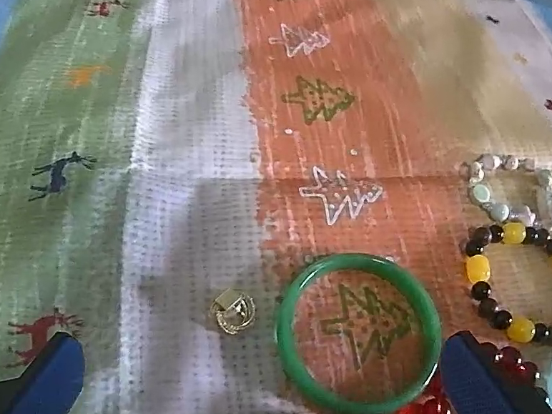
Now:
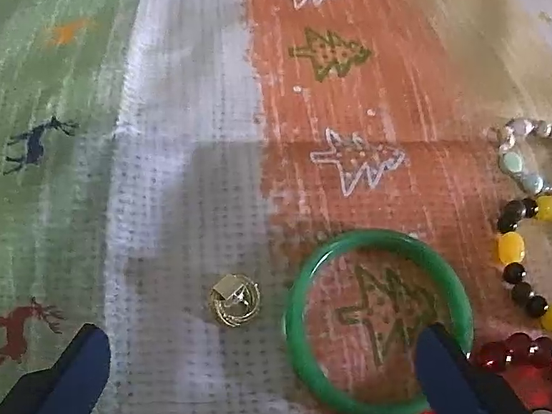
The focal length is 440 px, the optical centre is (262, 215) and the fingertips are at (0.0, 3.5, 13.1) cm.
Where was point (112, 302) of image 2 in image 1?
[127, 312]
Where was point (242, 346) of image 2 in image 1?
[239, 351]
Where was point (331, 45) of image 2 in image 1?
[319, 92]
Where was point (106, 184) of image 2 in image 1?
[121, 212]
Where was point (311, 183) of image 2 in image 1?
[300, 214]
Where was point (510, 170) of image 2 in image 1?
[479, 201]
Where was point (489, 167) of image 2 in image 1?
[459, 198]
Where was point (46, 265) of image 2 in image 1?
[68, 281]
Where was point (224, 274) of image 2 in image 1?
[225, 289]
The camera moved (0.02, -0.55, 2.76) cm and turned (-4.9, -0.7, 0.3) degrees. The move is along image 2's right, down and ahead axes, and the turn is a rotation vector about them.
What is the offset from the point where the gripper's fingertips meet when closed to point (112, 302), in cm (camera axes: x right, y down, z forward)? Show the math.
In image 1: (127, 312)
Lens distortion: small
Corrected for the turn = (127, 312) rotated by (4.9, 0.7, -0.3) degrees = (135, 274)
Disparity in y = 274 − 302 = -28 px
Pixels from centre = 274 − 215 = 59 px
Depth = (focal length × move down − pixels from centre × move ahead) ÷ disparity = (440 × (-0.55) − 59 × 2.76) ÷ (-28) = (-242 − 162.84) ÷ (-28) = -404.84 ÷ (-28) = 14.5 cm
Right of the camera ≈ -5.2 cm
Down from the camera ≈ 3.0 cm
From the fingertips = (right, down, depth) − fingertips = (-5.2, 3.0, 14.5) − (0.0, 3.5, 13.1) = (-5.2, -0.5, 1.4) cm
Between the fingers? no
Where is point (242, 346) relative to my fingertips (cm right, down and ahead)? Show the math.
In image 1: (239, 351)
Lens distortion: small
Corrected for the turn = (239, 351) rotated by (4.9, 0.7, -0.3) degrees = (245, 311)
Disparity in y = 311 − 346 = -35 px
Pixels from centre = 311 − 215 = 96 px
Depth = (focal length × move down − pixels from centre × move ahead) ÷ disparity = (440 × (-0.55) − 96 × 2.76) ÷ (-35) = (-242 − 264.96) ÷ (-35) = -506.96 ÷ (-35) = 14.5 cm
Right of the camera ≈ -0.7 cm
Down from the camera ≈ 4.5 cm
From the fingertips = (right, down, depth) − fingertips = (-0.7, 4.5, 14.5) − (0.0, 3.5, 13.1) = (-0.7, 1.0, 1.4) cm
Between the fingers? maybe
